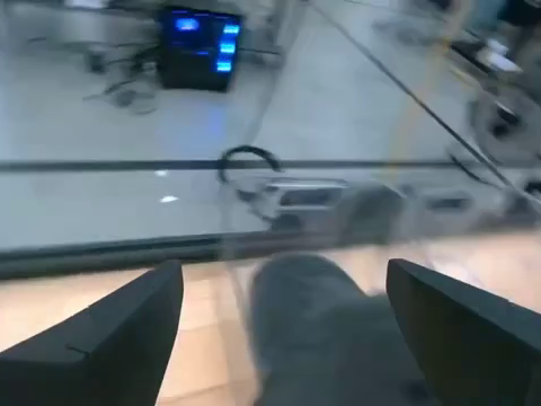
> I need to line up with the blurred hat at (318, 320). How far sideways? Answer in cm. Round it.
Right 4 centimeters.
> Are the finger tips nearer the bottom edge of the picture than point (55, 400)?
No.
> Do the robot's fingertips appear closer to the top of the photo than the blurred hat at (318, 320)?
Yes.
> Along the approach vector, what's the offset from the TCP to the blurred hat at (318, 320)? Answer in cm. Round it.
14 centimeters.
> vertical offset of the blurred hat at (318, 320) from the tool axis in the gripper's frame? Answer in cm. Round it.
Down 13 centimeters.
